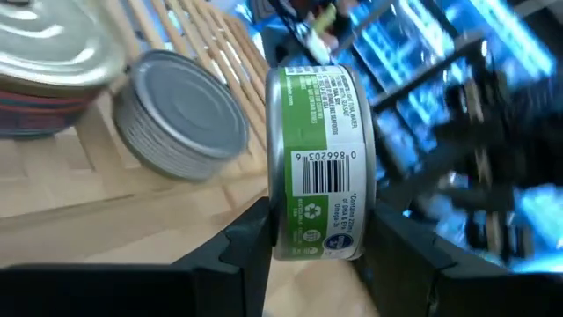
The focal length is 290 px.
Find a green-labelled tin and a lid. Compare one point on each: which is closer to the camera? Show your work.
Green-labelled tin: at (321, 146), depth ~ 8.9 cm
Lid: at (190, 104), depth ~ 17.7 cm
Compare the depths: 8.9 < 17.7
Closer: green-labelled tin
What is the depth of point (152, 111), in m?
0.151
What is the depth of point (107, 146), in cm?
15.9
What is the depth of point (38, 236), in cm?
11.4
